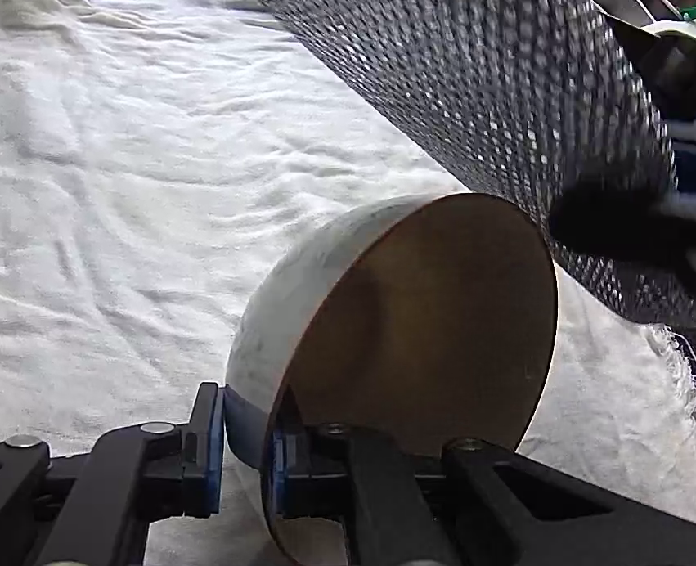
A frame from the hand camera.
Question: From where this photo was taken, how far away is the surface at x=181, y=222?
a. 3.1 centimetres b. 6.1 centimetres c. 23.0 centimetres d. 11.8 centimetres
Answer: c. 23.0 centimetres

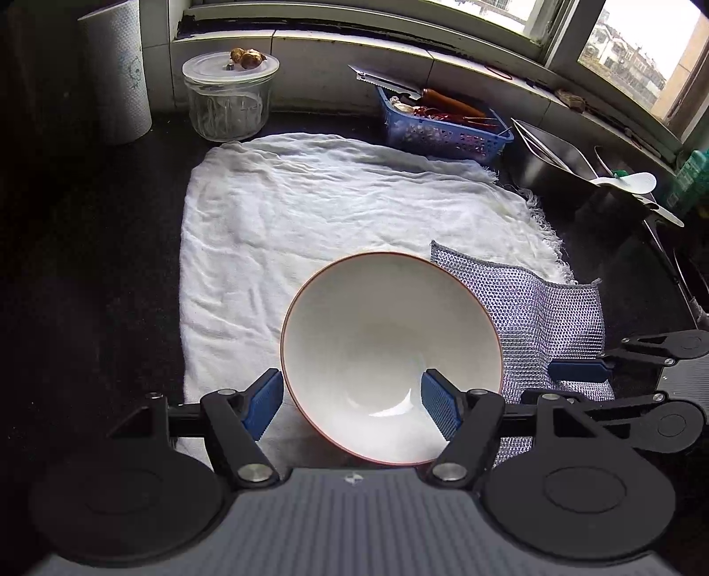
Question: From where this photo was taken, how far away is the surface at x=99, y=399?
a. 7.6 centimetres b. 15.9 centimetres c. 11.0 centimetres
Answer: b. 15.9 centimetres

